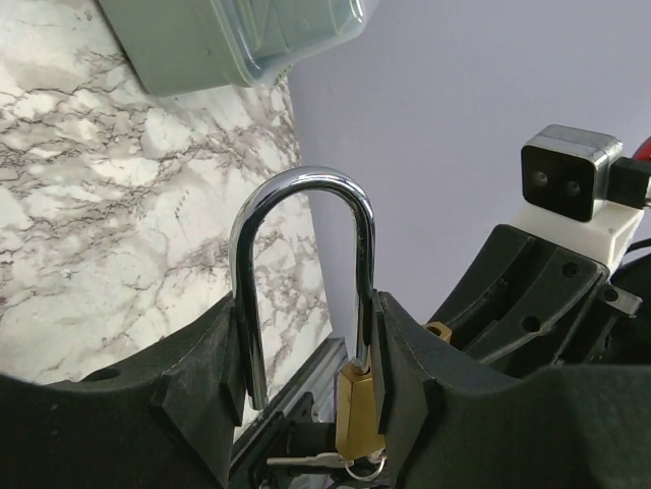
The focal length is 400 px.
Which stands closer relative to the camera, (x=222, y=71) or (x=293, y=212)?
(x=222, y=71)

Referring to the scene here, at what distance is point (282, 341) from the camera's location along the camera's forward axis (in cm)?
57.2

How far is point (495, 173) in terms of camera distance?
692 millimetres

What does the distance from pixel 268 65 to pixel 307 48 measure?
0.037m

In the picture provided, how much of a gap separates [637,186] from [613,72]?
568 millimetres

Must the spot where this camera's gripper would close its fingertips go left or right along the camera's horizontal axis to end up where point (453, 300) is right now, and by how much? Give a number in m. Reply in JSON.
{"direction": "right", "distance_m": 0.072}

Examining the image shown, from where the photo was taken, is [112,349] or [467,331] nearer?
[467,331]

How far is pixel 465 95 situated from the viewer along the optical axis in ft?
2.265

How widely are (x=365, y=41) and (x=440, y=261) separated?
428 mm

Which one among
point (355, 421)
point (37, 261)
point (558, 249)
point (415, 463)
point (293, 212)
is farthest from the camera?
point (293, 212)

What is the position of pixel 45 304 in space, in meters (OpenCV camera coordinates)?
(-0.183, 0.035, 0.255)

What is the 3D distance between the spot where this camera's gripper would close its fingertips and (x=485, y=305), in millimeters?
105

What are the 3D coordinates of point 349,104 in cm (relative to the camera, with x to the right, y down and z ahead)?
(3.9, -27.4, 75.3)

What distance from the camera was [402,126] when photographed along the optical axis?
28.77 inches

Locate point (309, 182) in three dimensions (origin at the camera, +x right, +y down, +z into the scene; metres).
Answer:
(-0.005, -0.019, 0.114)

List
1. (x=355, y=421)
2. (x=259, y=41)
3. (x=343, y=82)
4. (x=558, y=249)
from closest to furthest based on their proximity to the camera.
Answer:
(x=355, y=421) → (x=558, y=249) → (x=259, y=41) → (x=343, y=82)

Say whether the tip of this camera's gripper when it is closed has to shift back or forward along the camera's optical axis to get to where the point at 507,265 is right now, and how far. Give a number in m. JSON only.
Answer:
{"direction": "forward", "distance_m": 0.059}

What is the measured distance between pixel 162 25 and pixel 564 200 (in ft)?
1.063

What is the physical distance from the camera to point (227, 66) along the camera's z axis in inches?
12.86

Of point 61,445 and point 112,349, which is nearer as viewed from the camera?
point 61,445

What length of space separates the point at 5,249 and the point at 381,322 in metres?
0.244

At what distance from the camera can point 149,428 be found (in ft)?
0.204

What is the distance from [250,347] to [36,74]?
27.1cm

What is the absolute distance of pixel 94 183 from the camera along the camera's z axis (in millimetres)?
303

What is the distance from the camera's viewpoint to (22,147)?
0.255m

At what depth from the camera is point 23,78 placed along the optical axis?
0.861 ft

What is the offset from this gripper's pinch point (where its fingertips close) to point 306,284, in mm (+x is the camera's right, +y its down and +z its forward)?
(-32, 43, 547)
